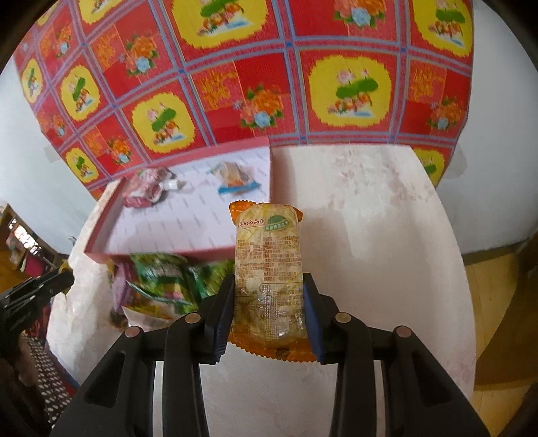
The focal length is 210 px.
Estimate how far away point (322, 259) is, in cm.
18.4
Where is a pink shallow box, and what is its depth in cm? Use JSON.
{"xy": [189, 222], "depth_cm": 24.2}
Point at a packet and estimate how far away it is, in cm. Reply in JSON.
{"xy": [268, 311], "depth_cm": 10.1}
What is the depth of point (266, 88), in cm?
23.2
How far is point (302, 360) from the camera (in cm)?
9.3
